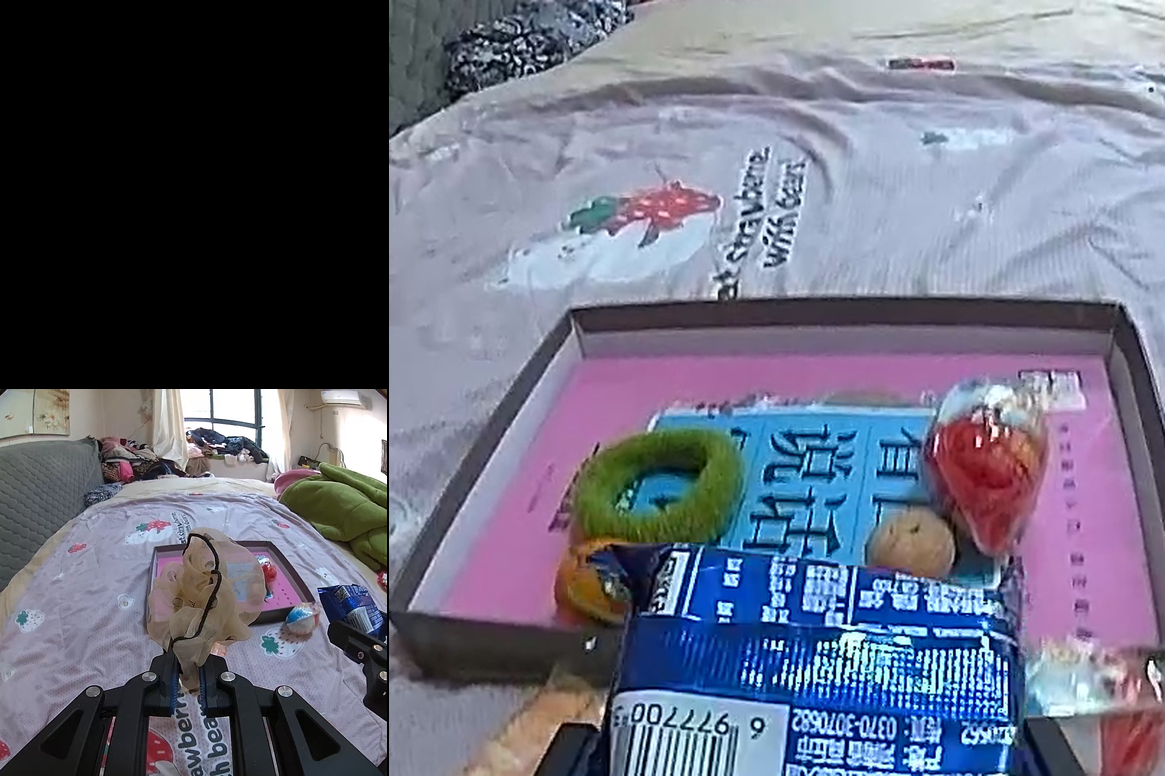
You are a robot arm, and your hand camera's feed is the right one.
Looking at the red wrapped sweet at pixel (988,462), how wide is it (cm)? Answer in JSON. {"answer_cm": 4.5}
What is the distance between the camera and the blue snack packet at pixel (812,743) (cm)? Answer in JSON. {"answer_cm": 10.1}
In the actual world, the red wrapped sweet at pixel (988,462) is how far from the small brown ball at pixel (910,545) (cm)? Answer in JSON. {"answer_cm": 4.2}
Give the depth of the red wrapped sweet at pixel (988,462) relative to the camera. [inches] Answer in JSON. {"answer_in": 12.6}
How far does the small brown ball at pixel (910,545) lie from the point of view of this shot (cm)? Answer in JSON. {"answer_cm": 31.8}
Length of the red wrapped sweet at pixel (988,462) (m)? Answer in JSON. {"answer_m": 0.067}
